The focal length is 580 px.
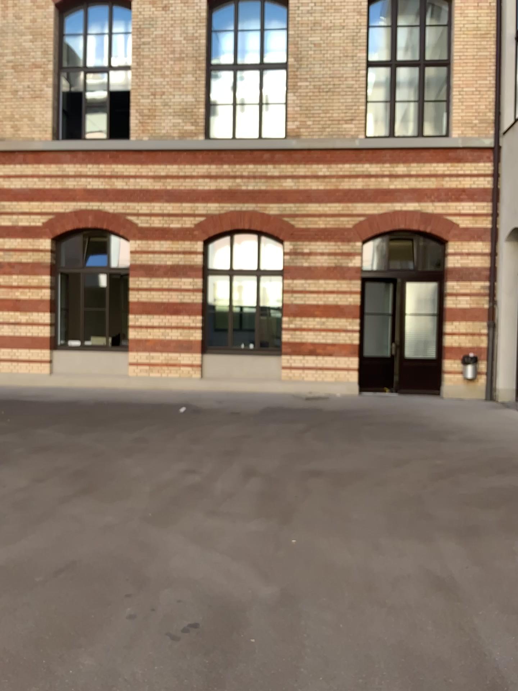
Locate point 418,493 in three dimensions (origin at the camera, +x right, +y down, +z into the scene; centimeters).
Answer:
(131, 125, 481)

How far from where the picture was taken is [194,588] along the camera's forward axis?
3.10 meters

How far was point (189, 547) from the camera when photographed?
3.68 meters

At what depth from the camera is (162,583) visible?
10.4ft

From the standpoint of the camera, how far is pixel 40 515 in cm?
434

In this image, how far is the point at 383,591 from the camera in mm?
3082

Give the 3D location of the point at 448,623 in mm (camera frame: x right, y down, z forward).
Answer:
(891, 1329, 2750)

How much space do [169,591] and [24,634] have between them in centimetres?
74

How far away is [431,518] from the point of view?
4.25 metres

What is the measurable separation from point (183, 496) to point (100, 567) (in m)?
1.42

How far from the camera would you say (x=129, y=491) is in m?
4.90

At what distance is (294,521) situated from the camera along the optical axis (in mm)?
4203

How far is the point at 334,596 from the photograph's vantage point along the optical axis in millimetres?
3018

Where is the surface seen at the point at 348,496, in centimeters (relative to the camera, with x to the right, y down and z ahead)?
(72, 126, 476)

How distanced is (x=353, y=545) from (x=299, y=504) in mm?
889
